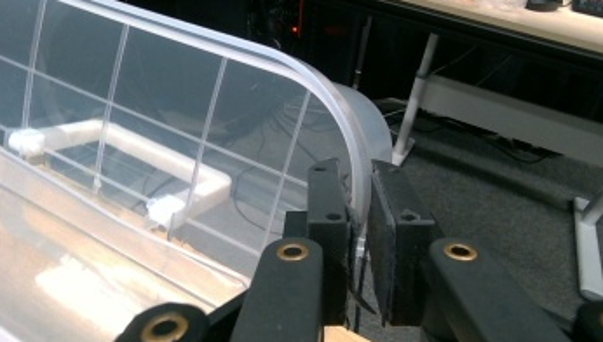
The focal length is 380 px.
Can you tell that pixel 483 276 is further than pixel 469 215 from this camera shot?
No

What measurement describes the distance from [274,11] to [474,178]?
43.49 inches

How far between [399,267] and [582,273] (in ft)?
4.714

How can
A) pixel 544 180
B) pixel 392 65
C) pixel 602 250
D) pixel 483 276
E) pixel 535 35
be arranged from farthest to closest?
1. pixel 392 65
2. pixel 544 180
3. pixel 602 250
4. pixel 535 35
5. pixel 483 276

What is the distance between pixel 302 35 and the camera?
1825 millimetres

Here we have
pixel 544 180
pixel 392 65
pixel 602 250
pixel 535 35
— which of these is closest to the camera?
pixel 535 35

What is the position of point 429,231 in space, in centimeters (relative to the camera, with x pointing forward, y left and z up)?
(7.7, -2.7, -1.2)

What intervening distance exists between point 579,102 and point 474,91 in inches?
19.91

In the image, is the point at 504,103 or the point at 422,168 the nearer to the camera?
the point at 504,103

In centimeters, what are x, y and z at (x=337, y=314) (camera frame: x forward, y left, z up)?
(8.2, -0.8, -3.1)

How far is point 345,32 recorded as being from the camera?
1585 mm

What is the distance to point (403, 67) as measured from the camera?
1.766 m

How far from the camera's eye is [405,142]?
155.3 cm

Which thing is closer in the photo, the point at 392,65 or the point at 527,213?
the point at 527,213

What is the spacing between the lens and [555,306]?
110.1 cm

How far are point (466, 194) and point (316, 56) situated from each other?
0.922 metres

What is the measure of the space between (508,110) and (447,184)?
0.363m

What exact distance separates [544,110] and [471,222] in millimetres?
465

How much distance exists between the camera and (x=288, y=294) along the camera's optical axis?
61mm

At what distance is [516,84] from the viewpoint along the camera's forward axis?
1488 mm

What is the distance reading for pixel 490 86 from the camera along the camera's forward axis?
1.514 meters

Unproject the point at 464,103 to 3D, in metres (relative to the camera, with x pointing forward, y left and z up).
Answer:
(1.366, -0.606, 0.249)

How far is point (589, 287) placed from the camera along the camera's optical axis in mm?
1130
